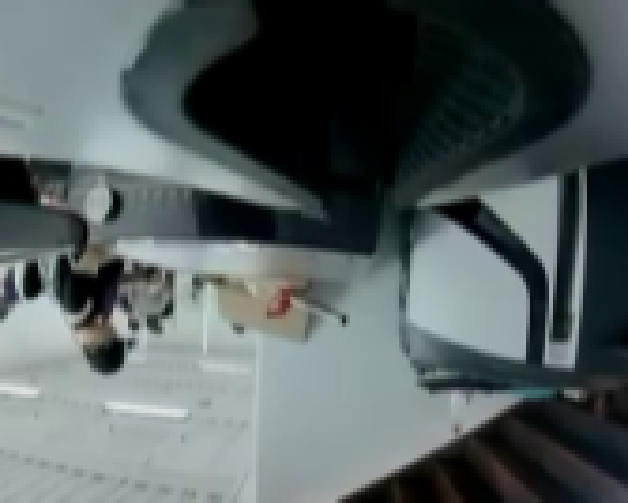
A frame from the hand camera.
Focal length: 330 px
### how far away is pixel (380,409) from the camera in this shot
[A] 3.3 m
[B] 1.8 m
B

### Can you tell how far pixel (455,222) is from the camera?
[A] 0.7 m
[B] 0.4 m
A

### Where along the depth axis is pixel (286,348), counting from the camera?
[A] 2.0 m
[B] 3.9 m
A

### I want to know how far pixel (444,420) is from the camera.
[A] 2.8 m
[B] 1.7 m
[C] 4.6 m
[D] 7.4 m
B

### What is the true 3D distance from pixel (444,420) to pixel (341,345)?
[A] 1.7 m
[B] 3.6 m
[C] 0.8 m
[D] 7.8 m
C

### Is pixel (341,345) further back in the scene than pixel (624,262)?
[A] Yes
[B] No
A

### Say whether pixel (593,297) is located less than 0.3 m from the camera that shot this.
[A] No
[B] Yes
A

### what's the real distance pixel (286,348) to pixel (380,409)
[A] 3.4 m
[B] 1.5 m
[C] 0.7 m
C

